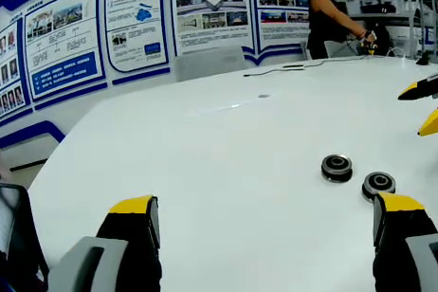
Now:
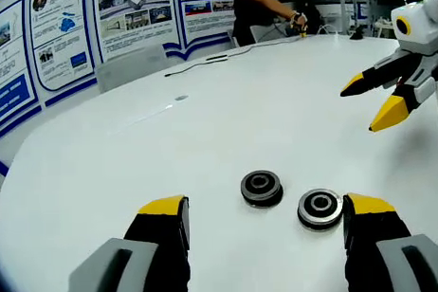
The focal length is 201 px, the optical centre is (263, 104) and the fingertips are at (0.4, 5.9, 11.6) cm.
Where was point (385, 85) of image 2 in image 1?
[434, 95]
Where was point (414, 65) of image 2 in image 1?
out of view
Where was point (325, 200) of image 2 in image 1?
[384, 179]
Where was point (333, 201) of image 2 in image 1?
[389, 180]
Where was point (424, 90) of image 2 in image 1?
out of view
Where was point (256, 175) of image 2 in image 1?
[334, 157]
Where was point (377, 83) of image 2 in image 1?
[428, 93]
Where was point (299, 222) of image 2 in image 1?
[363, 195]
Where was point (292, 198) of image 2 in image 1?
[359, 177]
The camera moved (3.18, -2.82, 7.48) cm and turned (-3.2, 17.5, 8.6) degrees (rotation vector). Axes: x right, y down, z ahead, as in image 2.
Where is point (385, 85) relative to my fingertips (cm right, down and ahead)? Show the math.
In image 1: (434, 95)
Lens distortion: too large to triangulate
Depth by eye: about 26.4 cm
Right of the camera: about 18.4 cm
Down from the camera: about -2.8 cm
Offset = (right, down, depth) - fingertips = (18.4, -2.8, 26.4) - (0.4, 5.9, 11.6) = (18.0, -8.7, 14.8) cm
Between the fingers? no
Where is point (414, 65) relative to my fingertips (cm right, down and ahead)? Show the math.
In image 1: out of view, so can't triangulate
Depth by eye: about 21.0 cm
Right of the camera: about 20.2 cm
Down from the camera: about -5.2 cm
Offset = (right, down, depth) - fingertips = (20.2, -5.2, 21.0) - (0.4, 5.9, 11.6) = (19.8, -11.1, 9.4) cm
Between the fingers? no
